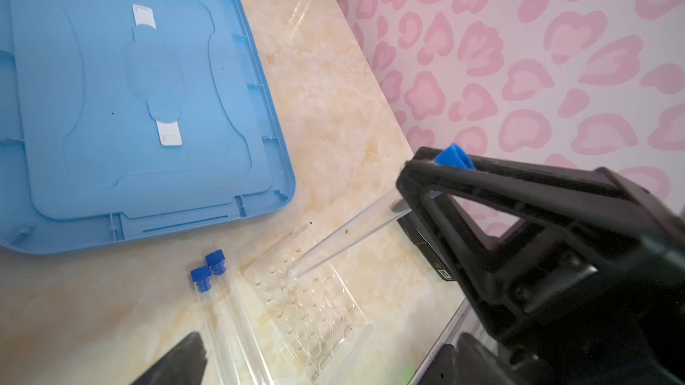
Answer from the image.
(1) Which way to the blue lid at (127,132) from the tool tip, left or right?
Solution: Left.
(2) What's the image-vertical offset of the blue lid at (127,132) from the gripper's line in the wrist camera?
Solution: 3.5cm up.
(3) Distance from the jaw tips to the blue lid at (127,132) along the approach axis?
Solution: 18.1cm.
